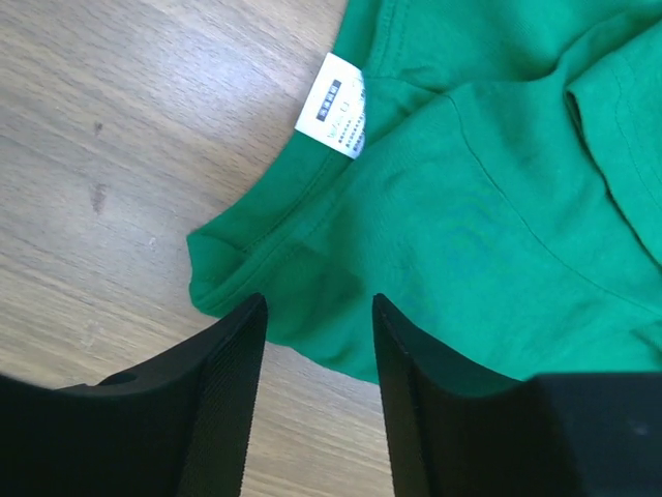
Pixel (313, 413) is farther from the camera than pixel (59, 109) by 6 cm.
distance from pixel (127, 69) to pixel (59, 109) is roughly 3 cm
Of the pair pixel (127, 69) and pixel (397, 273), the one farther out is pixel (397, 273).
For pixel (582, 180) versus pixel (23, 199), closer to the camera is pixel (23, 199).
Between pixel (397, 273) and pixel (23, 199), the distance is 15 cm.
From where the picture was taken, pixel (532, 359) is about 21 cm away.
The distance separating pixel (313, 413) and pixel (582, 180) is roughly 17 cm.
